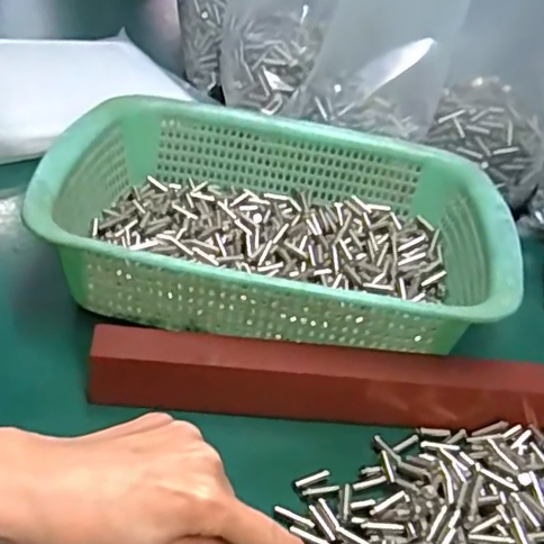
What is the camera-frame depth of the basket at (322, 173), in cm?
46.8
